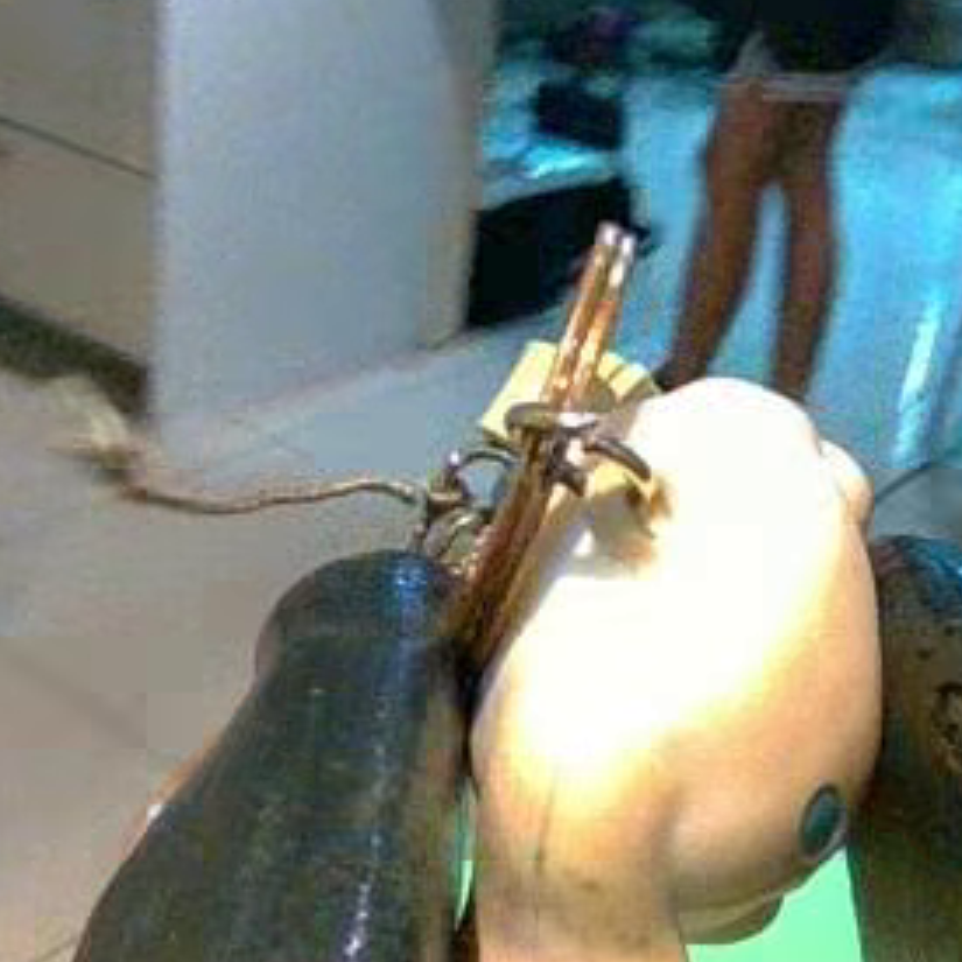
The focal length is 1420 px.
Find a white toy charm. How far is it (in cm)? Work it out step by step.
Location: (673, 739)
Opposite edges: (480, 699), (843, 828)
Apparent span = √((843 - 480)² + (828 - 699)²) = 385 px
Real span ≈ 2.1 cm
Depth = focal length × real span / apparent span = 1420 × 2.1 / 385 = 7.7 cm
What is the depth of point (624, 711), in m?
0.074
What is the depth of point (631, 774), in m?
0.073
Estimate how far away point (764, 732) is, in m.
0.075
